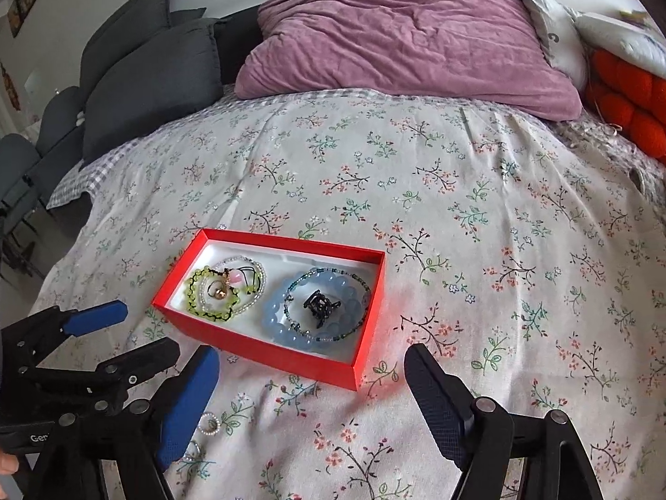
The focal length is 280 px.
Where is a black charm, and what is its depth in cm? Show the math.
Pixel: (317, 303)
Endpoints: (308, 297), (330, 316)
Size in pixels = √((330 - 308)² + (316 - 297)²) = 29 px
Real size ≈ 2.1 cm
Distance = focal length · real size / size in pixels = 280 · 2.1 / 29 = 20.3 cm
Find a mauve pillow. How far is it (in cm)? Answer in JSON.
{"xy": [373, 35], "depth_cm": 43.2}
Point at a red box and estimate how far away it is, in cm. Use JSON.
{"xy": [333, 371], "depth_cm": 17.9}
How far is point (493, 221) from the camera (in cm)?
25.8
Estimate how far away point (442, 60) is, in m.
0.410
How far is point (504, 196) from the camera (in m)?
0.276
